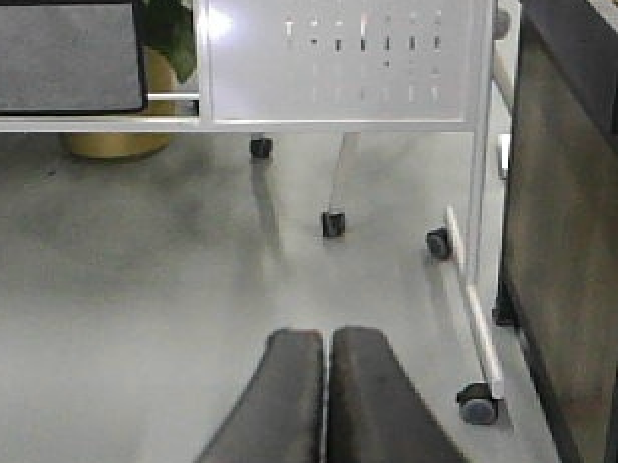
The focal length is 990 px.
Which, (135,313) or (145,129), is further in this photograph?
(135,313)

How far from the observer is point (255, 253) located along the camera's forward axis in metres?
2.07

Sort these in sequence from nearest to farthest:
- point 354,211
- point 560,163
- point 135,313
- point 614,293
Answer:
point 614,293, point 560,163, point 135,313, point 354,211

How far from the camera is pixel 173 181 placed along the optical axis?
2385 millimetres

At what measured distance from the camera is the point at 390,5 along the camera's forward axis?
1.53 metres

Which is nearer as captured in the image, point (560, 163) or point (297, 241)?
point (560, 163)

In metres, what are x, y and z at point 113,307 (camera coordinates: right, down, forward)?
(-0.367, 0.142, 1.889)

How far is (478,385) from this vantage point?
164.1 centimetres

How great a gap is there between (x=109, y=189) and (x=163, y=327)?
24.80 inches

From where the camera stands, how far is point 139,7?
1.53 m

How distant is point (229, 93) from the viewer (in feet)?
5.26

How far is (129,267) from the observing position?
201.8 centimetres

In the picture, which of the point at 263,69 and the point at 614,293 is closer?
the point at 614,293

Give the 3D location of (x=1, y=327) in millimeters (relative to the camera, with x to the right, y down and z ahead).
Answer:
(-556, 172, 1829)

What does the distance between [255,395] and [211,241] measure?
2.03m

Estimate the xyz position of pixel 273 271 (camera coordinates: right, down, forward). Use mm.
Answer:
(-71, 80, 2004)

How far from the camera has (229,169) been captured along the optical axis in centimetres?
245.4

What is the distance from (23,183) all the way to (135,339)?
2.514 ft

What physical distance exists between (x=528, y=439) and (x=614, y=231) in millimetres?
444

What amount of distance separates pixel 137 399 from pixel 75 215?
709 mm

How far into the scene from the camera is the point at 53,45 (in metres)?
1.55

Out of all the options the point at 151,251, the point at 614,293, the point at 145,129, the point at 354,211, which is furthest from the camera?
the point at 354,211

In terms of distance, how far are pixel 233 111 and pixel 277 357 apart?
1.53 metres
